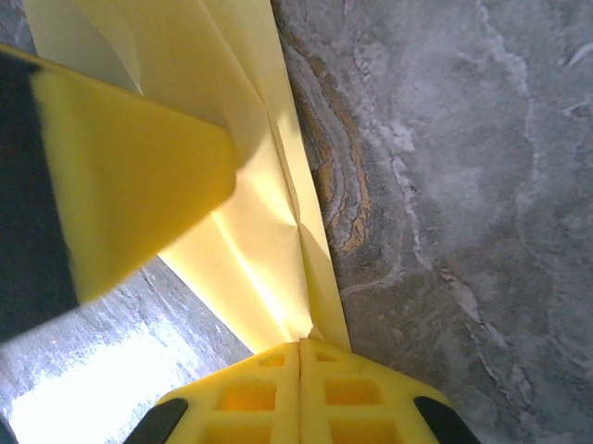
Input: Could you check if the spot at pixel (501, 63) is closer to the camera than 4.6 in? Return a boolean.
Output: True
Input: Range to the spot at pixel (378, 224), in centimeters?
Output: 7.5 cm.
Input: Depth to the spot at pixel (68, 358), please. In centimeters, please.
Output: 18.5 cm.
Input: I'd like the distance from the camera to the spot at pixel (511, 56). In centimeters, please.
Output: 5.6 cm.
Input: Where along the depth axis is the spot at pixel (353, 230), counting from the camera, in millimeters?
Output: 78 mm.
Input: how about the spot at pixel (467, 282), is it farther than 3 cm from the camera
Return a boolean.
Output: True
